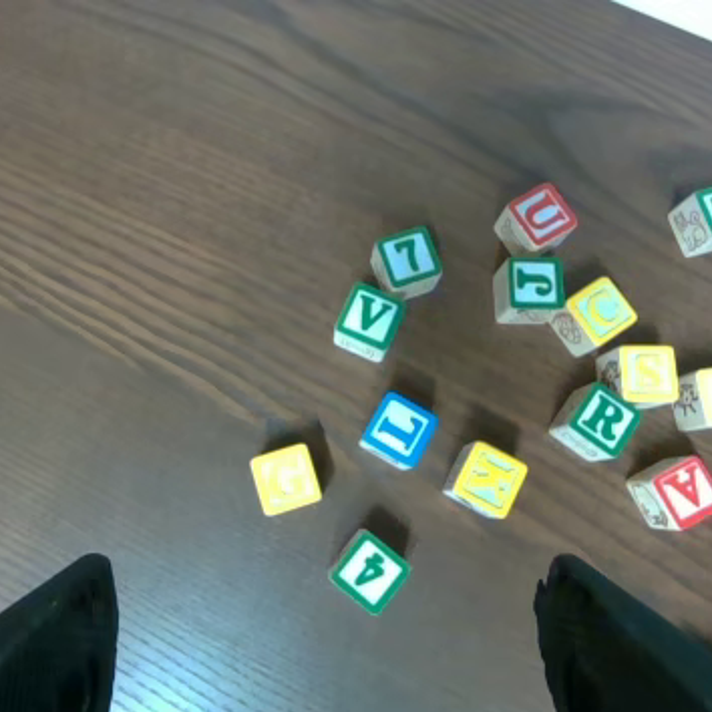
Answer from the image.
With x counting up from the image's left edge, would assigning the yellow cube near column 284, row 473's x to the red-faced cube near column 676, row 493 by mistake give an x that is too large or too small?
too small
Turning the picture 90 degrees clockwise into portrait, which half would hold the red-faced cube near column 676, row 493, the top or bottom?
bottom
